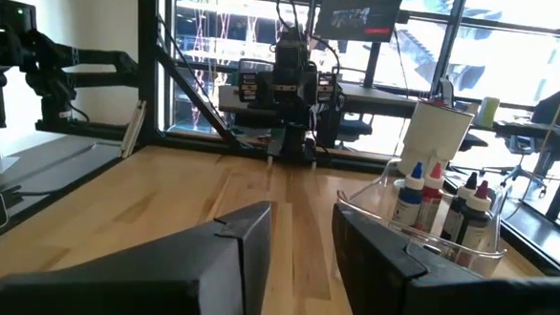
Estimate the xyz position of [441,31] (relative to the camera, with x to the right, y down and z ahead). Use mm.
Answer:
(1646, -1288, 3180)

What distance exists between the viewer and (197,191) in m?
0.551

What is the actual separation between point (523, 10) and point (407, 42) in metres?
1.107

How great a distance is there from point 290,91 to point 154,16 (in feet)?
1.195

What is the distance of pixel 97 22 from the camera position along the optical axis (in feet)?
7.727

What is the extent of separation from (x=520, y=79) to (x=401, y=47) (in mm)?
1261

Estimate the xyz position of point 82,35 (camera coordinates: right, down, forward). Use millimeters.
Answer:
(-1503, -925, 2333)

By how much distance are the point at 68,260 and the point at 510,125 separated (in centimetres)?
277.2

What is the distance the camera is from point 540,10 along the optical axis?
3063 millimetres

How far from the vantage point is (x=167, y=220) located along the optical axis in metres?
0.450

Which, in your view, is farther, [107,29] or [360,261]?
[107,29]

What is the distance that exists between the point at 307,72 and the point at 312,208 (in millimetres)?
253

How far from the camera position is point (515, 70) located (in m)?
3.200

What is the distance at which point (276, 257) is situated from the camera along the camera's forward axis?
40.2 cm

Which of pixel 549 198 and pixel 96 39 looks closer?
pixel 96 39

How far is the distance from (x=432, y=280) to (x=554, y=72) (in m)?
4.254

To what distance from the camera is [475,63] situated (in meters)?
3.221

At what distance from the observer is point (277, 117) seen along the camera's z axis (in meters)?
0.750

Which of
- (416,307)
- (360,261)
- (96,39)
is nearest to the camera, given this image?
(416,307)

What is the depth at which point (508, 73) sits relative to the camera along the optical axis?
3.210 metres

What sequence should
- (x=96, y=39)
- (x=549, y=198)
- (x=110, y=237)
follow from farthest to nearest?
(x=549, y=198) > (x=96, y=39) > (x=110, y=237)

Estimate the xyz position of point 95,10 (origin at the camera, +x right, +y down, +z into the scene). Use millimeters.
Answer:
(-1406, -1119, 2331)

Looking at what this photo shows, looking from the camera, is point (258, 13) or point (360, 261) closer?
point (360, 261)
